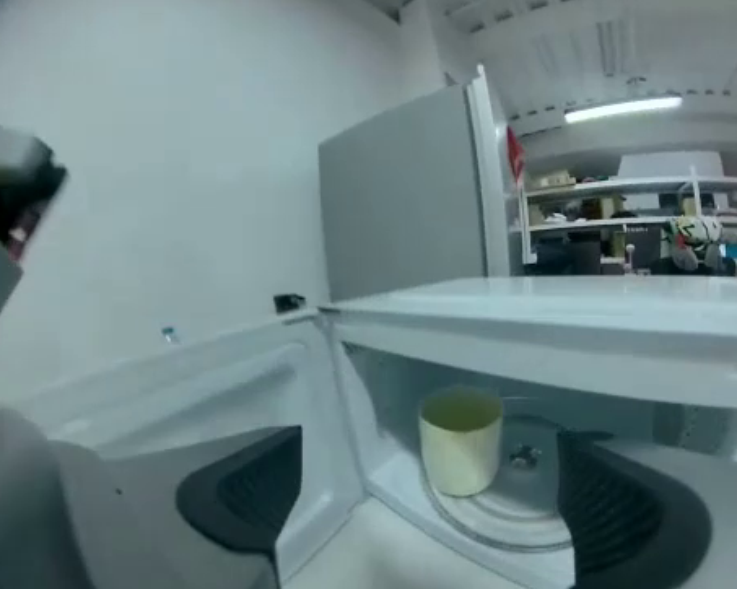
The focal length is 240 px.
greater camera distance (the pale yellow cup at pixel (461, 443), the spot at (596, 139)):
The spot at (596, 139).
sensor-to-spot at (555, 113) distance:
2.06 m.
farther one between the spot at (410, 205) and the spot at (552, 269):
The spot at (552, 269).
nearer of the spot at (607, 218) and the spot at (350, 124):
The spot at (350, 124).
distance from camera to the spot at (557, 139):
2.32 m.
